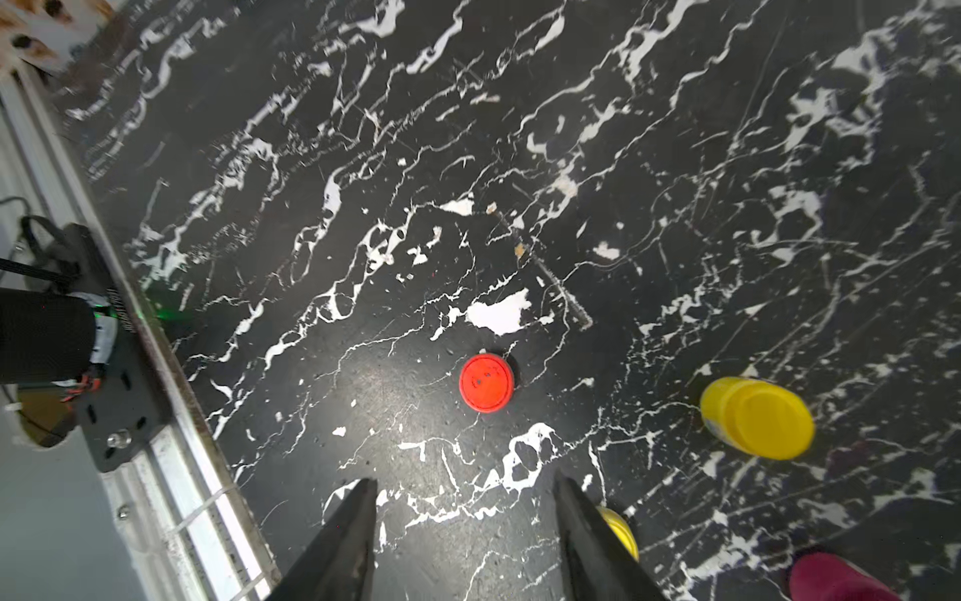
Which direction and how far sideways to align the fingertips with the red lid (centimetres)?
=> right by 1.0cm
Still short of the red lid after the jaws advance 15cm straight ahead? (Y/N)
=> N
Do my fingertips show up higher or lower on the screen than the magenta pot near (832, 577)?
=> higher
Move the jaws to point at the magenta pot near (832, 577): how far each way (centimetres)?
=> right by 16.8cm and down by 8.6cm
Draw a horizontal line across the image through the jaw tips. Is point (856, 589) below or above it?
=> below
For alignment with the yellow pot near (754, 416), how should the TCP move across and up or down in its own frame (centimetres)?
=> right by 13.1cm and down by 2.4cm
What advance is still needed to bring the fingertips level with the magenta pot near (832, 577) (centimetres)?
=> approx. 2.5cm
